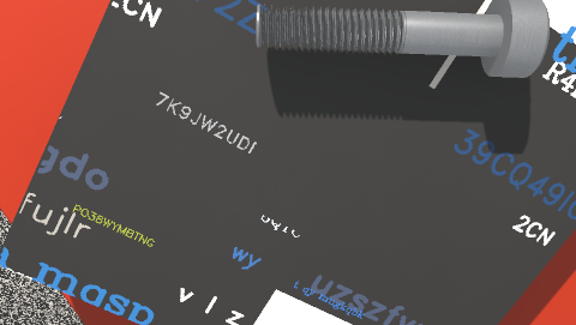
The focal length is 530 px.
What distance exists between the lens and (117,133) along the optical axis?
169 mm

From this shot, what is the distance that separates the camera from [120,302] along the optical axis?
0.190m

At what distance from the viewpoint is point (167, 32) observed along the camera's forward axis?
0.522ft

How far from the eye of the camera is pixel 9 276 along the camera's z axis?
1242 mm

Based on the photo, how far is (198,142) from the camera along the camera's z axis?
170mm

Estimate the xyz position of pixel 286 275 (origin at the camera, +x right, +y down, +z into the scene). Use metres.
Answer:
(0.000, 0.040, 0.187)

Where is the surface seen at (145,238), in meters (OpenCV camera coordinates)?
(-0.048, 0.026, 0.182)

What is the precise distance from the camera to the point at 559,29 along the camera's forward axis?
159mm

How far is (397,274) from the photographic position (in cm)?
18.7

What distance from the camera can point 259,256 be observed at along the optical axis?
18.4cm

